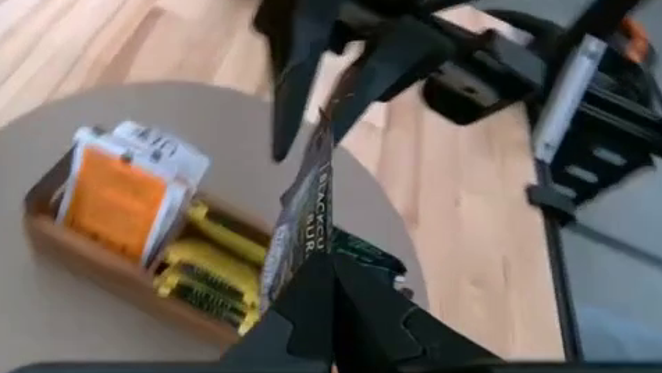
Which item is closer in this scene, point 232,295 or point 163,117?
point 232,295

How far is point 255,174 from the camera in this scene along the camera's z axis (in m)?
0.393

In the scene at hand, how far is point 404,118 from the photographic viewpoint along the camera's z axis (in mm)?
516

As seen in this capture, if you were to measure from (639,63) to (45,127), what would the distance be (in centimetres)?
168.1

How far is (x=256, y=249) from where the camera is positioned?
0.273 metres

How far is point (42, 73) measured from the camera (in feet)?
1.211

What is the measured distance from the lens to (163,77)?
41.8 centimetres

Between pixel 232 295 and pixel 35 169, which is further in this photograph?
pixel 35 169

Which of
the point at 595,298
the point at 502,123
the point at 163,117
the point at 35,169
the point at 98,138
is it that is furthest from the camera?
the point at 595,298

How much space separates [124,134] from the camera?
27.5 cm

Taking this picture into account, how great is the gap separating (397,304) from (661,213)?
2596mm

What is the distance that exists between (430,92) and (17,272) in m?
0.281

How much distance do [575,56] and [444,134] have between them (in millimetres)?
193

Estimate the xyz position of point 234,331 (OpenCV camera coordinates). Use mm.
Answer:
(-57, 85, 257)

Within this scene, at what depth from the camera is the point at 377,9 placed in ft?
0.688

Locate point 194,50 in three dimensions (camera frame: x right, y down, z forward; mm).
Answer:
(-141, -139, 453)

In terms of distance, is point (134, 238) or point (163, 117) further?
point (163, 117)

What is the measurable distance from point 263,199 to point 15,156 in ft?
0.632

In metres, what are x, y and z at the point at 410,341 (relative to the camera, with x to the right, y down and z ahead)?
(0.011, 0.022, 0.064)

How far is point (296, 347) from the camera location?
0.062m

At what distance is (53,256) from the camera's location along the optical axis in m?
0.274

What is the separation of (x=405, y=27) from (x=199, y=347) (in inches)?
9.22

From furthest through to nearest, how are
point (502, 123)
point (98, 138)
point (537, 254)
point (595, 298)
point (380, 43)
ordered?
point (595, 298) → point (502, 123) → point (537, 254) → point (98, 138) → point (380, 43)
